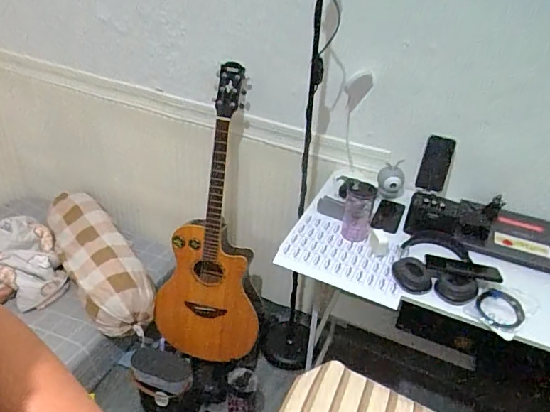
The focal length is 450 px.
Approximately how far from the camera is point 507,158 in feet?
4.136

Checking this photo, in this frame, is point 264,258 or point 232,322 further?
point 264,258

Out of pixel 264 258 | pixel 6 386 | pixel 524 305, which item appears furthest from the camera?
pixel 264 258

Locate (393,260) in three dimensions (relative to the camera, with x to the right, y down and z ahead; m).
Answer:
(0.287, 0.132, 1.097)

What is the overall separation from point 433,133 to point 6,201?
2098 mm

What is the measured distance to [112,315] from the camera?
1.490 meters

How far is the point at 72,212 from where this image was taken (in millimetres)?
1858

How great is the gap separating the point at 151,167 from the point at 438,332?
1.207m

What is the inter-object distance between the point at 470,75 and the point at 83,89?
52.96 inches

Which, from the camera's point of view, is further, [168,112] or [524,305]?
[168,112]

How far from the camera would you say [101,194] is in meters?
2.066

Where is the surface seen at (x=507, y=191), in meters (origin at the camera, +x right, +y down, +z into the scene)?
(0.651, -0.041, 1.269)

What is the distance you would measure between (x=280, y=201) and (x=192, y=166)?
0.347m

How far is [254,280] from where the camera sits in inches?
74.97

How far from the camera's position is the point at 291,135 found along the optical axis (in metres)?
1.461

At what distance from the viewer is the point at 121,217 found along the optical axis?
2.064m

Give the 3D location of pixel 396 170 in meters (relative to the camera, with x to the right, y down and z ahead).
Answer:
(0.340, -0.099, 1.268)

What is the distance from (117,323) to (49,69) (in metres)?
0.967

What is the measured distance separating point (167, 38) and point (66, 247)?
35.51 inches

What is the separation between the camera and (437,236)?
113.6 centimetres

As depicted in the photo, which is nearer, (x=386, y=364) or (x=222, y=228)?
(x=222, y=228)

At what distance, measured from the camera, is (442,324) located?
1.415 meters

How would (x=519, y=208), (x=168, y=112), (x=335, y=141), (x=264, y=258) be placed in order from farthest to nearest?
(x=264, y=258) > (x=168, y=112) > (x=335, y=141) > (x=519, y=208)
